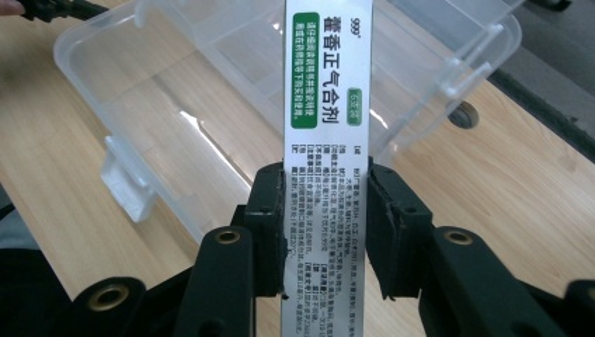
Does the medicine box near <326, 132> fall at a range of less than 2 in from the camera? no
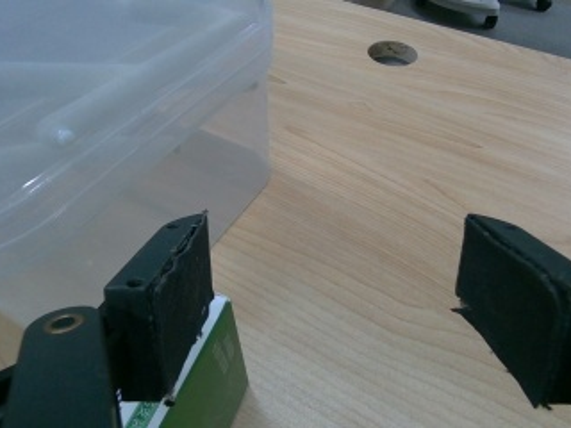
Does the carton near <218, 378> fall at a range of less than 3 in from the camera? no
